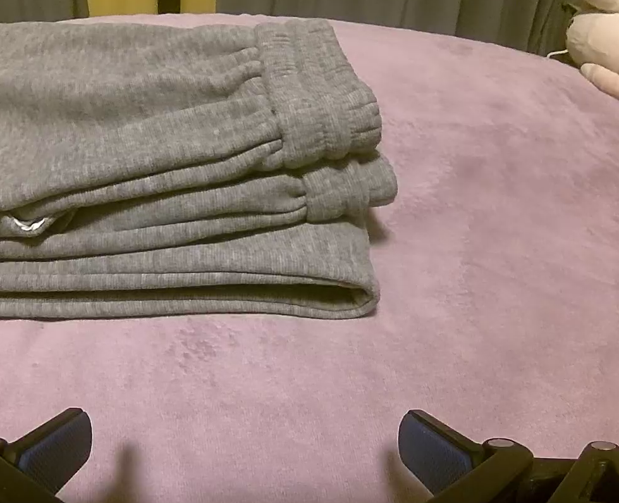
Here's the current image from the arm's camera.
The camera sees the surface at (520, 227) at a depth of 32.8cm.
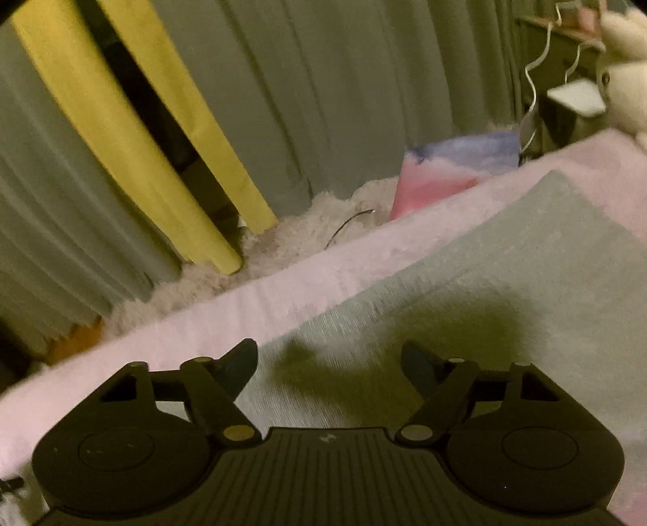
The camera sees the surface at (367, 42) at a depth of 61.5cm.
